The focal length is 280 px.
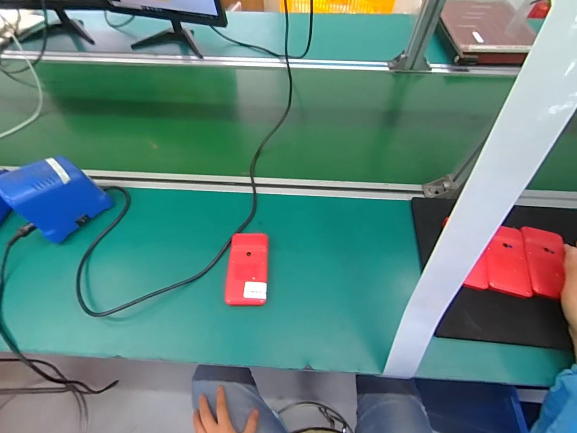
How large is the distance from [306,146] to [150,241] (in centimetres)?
61.6

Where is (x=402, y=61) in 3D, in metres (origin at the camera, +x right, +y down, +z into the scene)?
(0.318, -0.432, 0.776)

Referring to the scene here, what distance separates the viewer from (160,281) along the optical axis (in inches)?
19.05

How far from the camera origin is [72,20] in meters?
0.893

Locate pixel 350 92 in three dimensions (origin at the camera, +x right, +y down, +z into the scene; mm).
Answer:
(195, -391, 879)

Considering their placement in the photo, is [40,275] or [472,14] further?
[472,14]

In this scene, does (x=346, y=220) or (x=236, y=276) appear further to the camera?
(x=346, y=220)

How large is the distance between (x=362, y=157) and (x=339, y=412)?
89.1cm

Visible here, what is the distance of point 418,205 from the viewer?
0.531m

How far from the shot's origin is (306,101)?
85.0 cm

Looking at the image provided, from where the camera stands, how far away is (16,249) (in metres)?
0.465

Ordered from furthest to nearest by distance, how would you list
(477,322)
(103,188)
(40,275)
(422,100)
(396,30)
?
(422,100), (396,30), (103,188), (40,275), (477,322)

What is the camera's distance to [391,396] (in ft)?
1.928

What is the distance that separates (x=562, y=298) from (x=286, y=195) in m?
0.453

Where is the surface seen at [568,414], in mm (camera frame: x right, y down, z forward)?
(355, 251, 354)

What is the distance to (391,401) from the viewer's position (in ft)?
1.894

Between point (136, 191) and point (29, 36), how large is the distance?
32.47 inches

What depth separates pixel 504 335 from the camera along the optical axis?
16.11 inches

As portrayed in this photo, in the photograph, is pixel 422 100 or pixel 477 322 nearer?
pixel 477 322

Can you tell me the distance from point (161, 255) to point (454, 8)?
132.0cm

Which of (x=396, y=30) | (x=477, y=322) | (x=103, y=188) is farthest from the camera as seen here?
(x=396, y=30)

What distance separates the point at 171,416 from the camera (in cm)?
100.2

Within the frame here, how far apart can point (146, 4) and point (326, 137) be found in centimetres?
63.7
